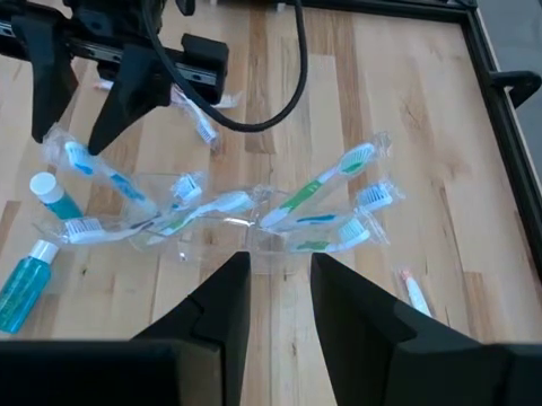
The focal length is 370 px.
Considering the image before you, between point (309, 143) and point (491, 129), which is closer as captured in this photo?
point (309, 143)

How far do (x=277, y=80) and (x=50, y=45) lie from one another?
13.09 inches

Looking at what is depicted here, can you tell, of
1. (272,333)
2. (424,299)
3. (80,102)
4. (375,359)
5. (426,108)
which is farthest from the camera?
(426,108)

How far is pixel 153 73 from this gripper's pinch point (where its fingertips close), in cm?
20.0

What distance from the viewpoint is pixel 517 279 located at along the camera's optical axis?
0.450m

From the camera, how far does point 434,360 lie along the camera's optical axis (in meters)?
0.049

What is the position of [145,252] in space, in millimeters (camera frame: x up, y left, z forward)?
(-53, 137, 388)

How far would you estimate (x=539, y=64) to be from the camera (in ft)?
6.484

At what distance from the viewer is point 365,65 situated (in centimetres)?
55.9

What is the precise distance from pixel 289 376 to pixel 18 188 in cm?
35.6

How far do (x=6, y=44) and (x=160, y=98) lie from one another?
0.405ft

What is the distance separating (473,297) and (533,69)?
2044mm

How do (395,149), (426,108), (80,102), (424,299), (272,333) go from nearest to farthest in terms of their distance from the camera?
(272,333)
(424,299)
(80,102)
(395,149)
(426,108)

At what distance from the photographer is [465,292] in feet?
1.415

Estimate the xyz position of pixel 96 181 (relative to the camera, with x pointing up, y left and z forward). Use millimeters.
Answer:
(26, 202, 412)

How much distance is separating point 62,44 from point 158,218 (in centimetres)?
15.0

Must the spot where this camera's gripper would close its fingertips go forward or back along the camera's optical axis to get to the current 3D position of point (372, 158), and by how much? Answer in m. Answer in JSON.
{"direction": "forward", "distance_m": 0.157}

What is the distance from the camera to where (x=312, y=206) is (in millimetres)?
345

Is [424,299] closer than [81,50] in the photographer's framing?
No

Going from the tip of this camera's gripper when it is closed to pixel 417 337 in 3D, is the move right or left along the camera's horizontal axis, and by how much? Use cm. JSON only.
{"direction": "right", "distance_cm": 2.0}

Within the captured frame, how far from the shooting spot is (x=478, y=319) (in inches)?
16.53

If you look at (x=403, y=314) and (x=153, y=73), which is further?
(x=153, y=73)

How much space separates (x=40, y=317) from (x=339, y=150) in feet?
1.281

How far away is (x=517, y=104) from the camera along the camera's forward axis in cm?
58.3

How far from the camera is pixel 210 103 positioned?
28.8 cm

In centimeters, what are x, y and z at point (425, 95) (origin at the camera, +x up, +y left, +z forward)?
(15.8, -22.5, 55.3)

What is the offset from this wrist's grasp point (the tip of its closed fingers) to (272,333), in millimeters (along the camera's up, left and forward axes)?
(-115, 2, 266)
